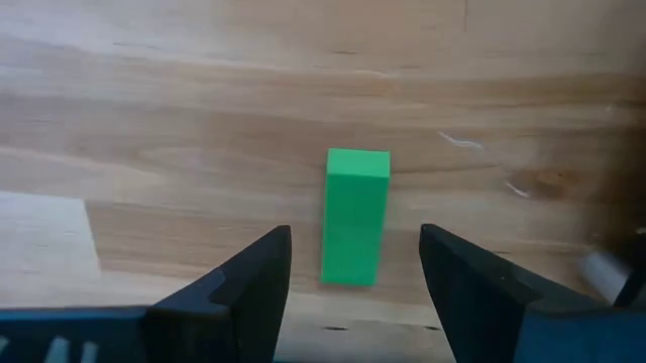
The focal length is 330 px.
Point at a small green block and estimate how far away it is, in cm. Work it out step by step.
Position in the image: (357, 166)
Edges: (324, 215), (383, 219)
Apparent size = sqrt((383 - 324)**2 + (219 - 215)**2) = 59 px
Real size ~ 1.9 cm
Distance from the camera = focal length * real size / apparent size = 330 * 1.9 / 59 = 10.6 cm
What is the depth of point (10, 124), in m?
0.110
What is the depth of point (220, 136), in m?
0.108
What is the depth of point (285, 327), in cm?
14.1
